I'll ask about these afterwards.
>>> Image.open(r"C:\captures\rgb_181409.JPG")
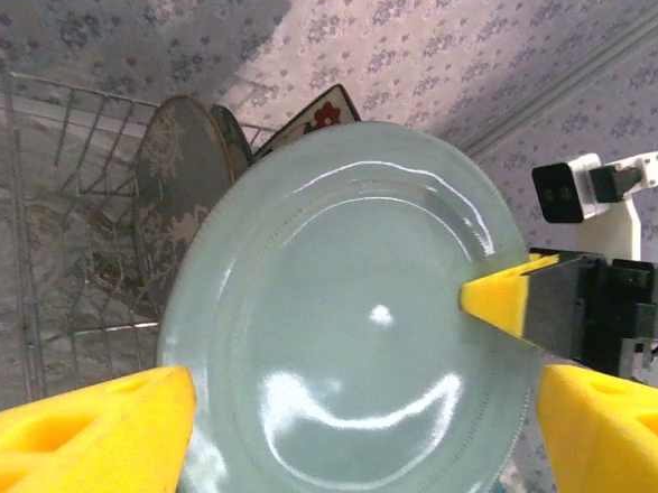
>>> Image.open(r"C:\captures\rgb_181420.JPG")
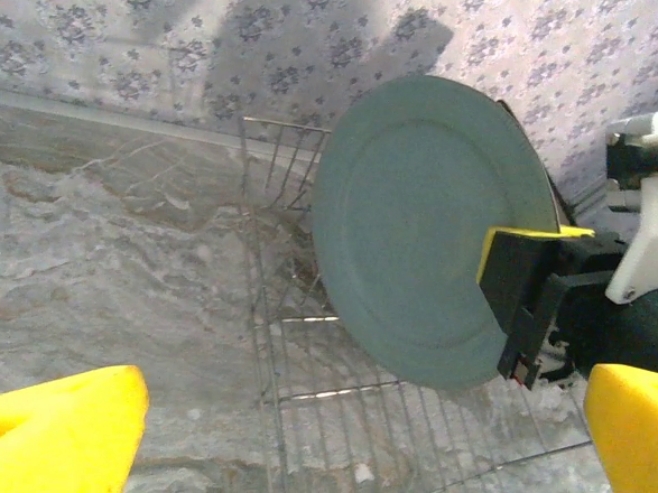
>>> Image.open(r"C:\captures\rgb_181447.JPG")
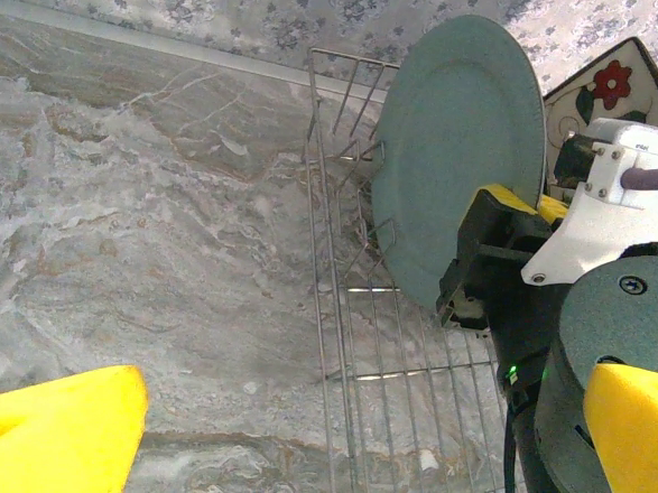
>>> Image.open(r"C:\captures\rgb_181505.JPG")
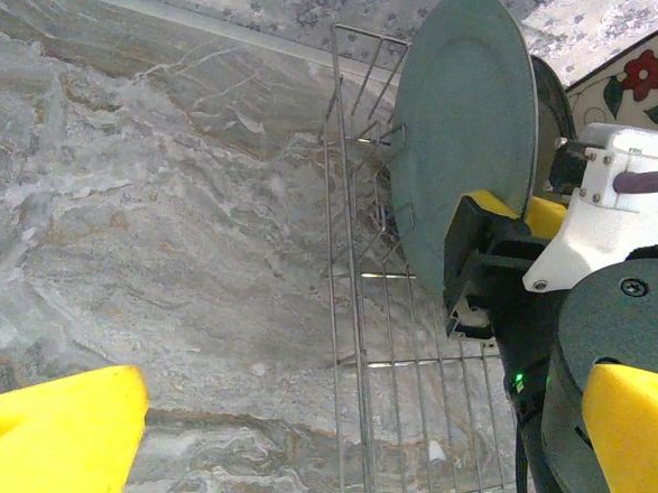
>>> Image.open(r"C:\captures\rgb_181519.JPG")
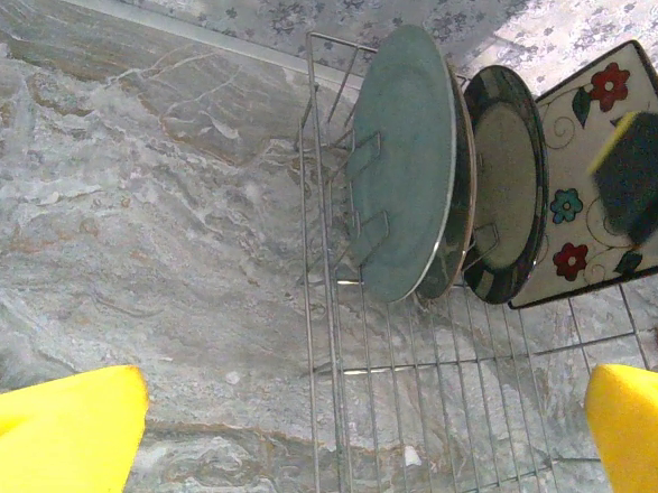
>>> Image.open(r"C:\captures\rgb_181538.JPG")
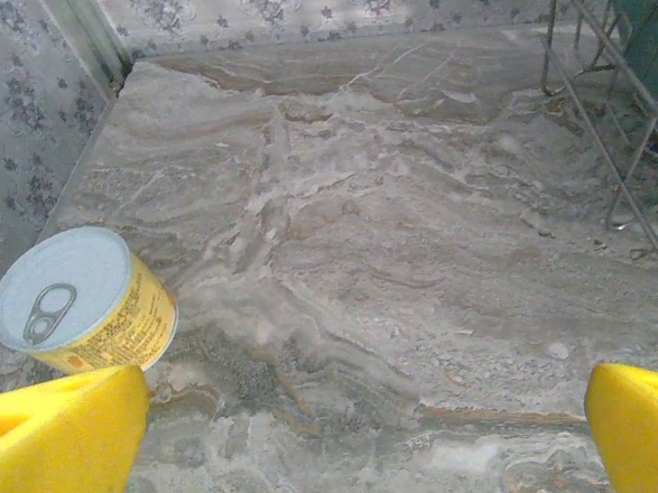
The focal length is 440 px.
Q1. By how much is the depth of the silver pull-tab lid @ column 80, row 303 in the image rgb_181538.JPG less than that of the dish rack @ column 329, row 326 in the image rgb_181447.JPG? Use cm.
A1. 19 centimeters

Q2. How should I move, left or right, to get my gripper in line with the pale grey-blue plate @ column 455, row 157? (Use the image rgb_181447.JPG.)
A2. right

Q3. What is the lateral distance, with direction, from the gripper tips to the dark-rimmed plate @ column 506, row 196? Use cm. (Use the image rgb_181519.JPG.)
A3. 13 centimeters to the right

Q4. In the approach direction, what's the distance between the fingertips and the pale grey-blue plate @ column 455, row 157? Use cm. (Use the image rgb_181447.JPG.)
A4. 26 centimeters

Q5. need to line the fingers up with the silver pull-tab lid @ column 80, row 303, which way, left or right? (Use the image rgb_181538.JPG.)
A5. left

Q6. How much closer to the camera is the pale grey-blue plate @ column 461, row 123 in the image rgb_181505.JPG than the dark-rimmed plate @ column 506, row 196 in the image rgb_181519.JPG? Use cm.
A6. 8 centimeters

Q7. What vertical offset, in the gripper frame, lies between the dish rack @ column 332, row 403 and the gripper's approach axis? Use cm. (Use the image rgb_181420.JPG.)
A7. 30 centimeters down

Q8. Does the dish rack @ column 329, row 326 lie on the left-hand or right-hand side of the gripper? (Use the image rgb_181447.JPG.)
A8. left

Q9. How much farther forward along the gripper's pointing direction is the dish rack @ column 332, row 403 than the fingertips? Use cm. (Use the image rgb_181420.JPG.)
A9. 27 centimeters

